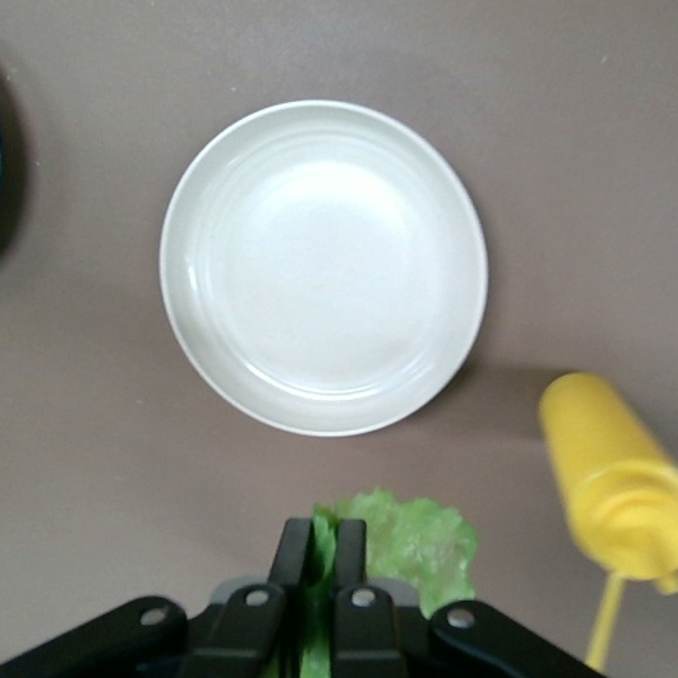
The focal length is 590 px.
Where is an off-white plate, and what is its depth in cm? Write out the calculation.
Pixel: (324, 263)
Endpoints: (204, 149), (442, 386)
Apparent size = sqrt((442 - 204)**2 + (386 - 149)**2) = 336 px
True size ~ 19.7 cm
Depth = focal length * true size / apparent size = 590 * 19.7 / 336 = 34.6 cm
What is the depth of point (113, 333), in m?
0.411
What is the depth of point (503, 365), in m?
0.364
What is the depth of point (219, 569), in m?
0.438
